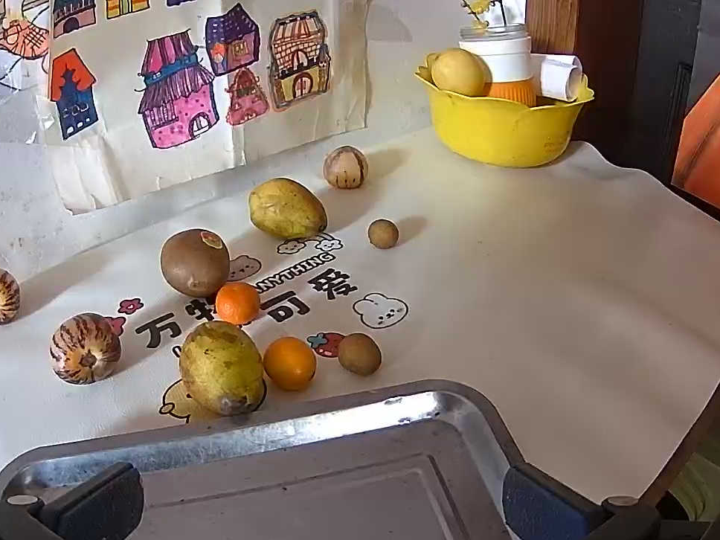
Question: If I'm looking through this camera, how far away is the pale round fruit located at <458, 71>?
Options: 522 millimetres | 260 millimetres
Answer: 522 millimetres

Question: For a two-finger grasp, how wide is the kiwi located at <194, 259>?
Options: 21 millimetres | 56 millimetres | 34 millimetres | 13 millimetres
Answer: 56 millimetres

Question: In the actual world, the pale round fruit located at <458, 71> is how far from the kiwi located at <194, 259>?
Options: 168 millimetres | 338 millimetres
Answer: 338 millimetres

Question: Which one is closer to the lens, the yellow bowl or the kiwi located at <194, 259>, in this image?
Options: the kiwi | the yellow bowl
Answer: the kiwi

